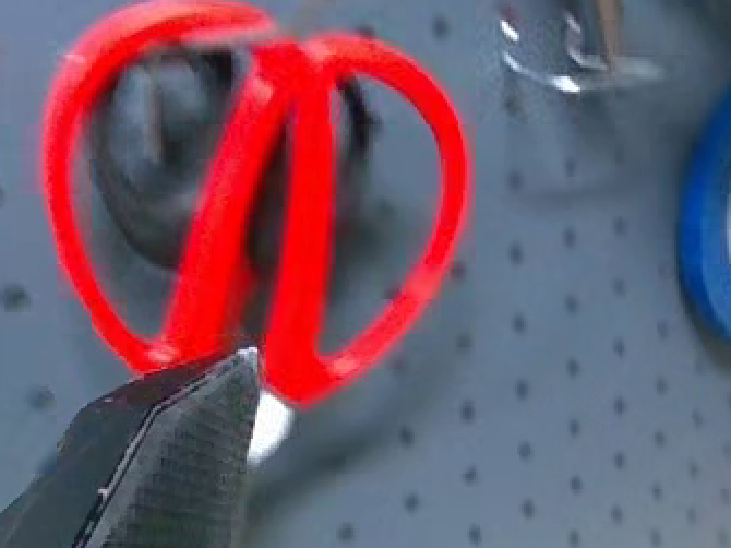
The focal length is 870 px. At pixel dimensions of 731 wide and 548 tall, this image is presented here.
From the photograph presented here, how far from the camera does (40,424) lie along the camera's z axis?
8.30 inches

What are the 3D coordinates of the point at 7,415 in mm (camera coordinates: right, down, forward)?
(-82, 33, 207)

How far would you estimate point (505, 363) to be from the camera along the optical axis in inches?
11.19

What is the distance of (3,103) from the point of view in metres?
0.192

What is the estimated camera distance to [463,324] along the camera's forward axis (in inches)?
10.69

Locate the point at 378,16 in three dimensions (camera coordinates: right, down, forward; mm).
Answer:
(4, -68, 232)

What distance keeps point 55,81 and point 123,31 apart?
0.090ft

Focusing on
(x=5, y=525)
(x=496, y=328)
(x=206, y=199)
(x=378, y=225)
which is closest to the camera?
(x=5, y=525)

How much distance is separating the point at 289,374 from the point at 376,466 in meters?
0.085

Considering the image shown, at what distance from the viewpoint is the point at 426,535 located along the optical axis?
0.283 metres

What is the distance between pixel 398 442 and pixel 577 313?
0.261 ft

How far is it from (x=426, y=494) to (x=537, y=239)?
9.1 centimetres

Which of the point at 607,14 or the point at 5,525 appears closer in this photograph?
the point at 5,525

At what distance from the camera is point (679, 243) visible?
1.031ft

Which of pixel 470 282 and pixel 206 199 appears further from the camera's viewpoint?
pixel 470 282

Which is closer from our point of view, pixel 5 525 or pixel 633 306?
pixel 5 525

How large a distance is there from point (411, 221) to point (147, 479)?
18.0 cm

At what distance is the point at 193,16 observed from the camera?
183 millimetres

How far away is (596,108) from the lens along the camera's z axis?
0.913 ft

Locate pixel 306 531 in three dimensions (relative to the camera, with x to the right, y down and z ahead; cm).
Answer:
(-1.7, 7.7, 25.8)

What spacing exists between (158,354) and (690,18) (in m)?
0.213

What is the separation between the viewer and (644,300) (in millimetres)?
314

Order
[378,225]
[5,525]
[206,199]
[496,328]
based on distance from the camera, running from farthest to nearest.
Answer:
[496,328], [378,225], [206,199], [5,525]
